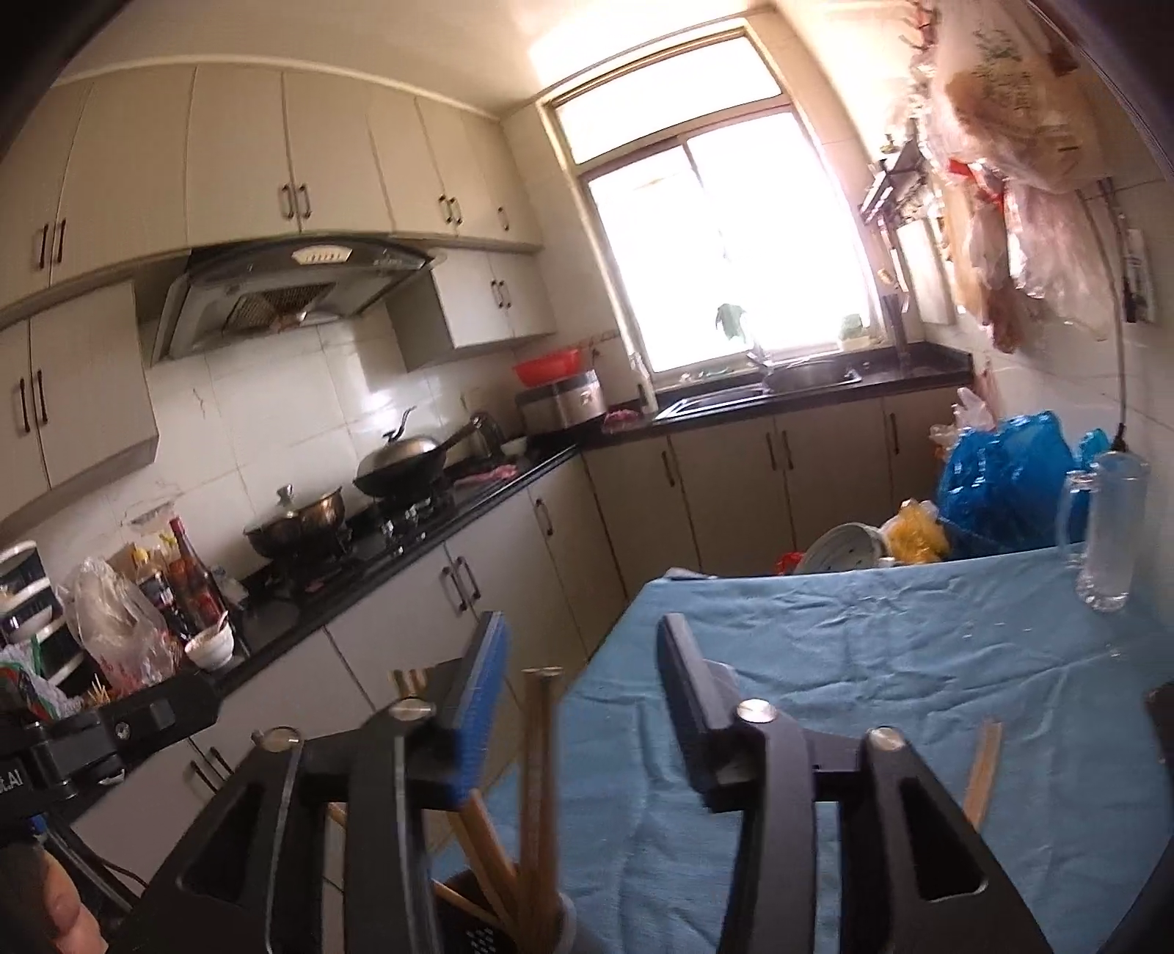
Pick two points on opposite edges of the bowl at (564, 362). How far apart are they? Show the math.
Physical size: about 29.8 cm
Edge pixels: (519, 378), (581, 357)
Size in the image = sqrt((581 - 519)^2 + (378 - 357)^2) = 65 px
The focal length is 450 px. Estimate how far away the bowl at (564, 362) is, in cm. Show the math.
Depth = focal length * physical size / size in the image = 450 * 29.8 / 65 = 206.3 cm
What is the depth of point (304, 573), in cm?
100.7
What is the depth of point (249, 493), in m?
1.11
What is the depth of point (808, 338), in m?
1.67
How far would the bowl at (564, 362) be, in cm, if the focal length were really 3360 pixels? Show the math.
Depth = focal length * physical size / size in the image = 3360 * 29.8 / 65 = 1540.4 cm
